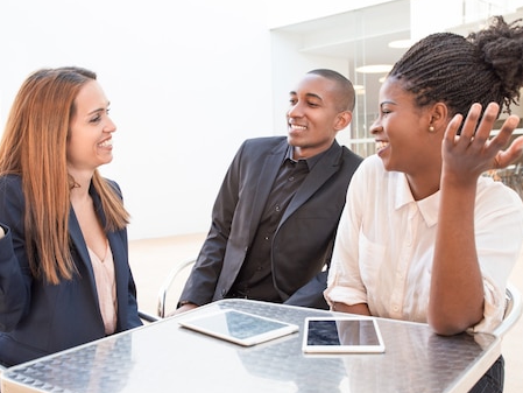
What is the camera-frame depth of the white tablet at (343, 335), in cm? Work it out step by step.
Opposite edges: (302, 339), (382, 337)
Actual size parallel to the image plane ≈ 15.8 cm
Apparent size = √((382 - 302)² + (339 - 337)²) = 80 px
Focal length ≈ 590 px
Distance = focal length · actual size / apparent size = 590 · 15.8 / 80 = 116.5 cm
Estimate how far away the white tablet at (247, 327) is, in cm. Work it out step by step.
Opposite edges: (180, 322), (299, 328)
Actual size parallel to the image plane ≈ 25.3 cm
Apparent size = √((299 - 180)² + (328 - 322)²) = 119 px
Distance = focal length · actual size / apparent size = 590 · 25.3 / 119 = 125.4 cm
